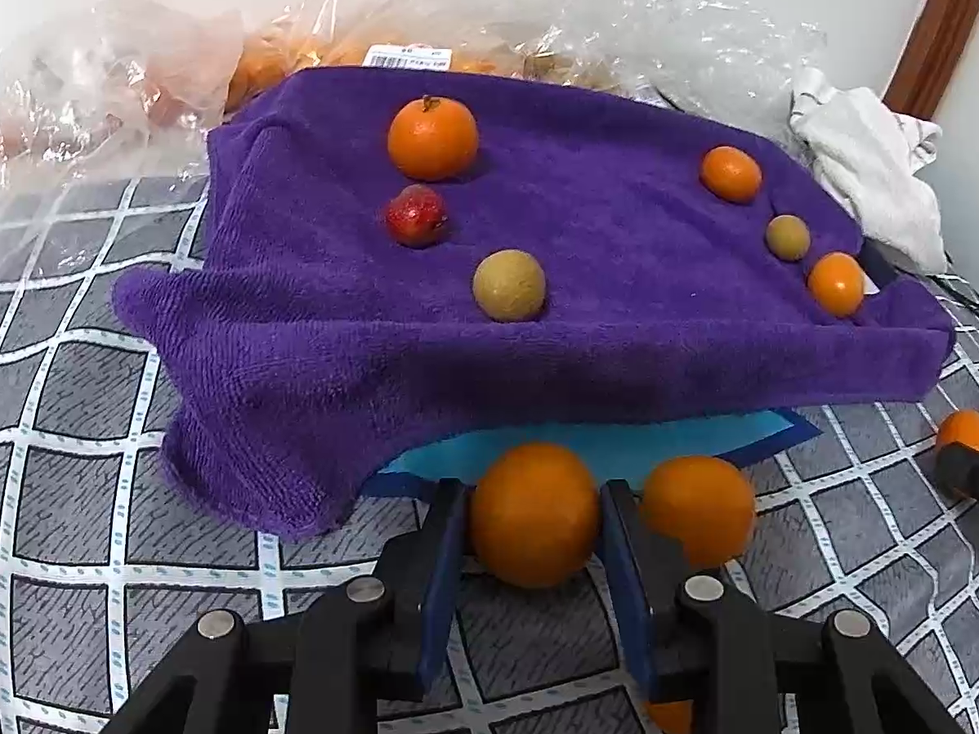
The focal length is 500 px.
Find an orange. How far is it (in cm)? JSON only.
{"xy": [532, 520], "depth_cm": 10.5}
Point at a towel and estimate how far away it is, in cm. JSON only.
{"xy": [319, 350], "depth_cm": 10.0}
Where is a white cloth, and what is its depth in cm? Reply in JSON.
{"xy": [868, 151], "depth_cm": 32.1}
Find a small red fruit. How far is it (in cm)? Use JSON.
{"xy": [418, 213], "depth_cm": 17.4}
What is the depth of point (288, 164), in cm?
16.2
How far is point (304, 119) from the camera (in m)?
0.184
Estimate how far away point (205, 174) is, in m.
0.187
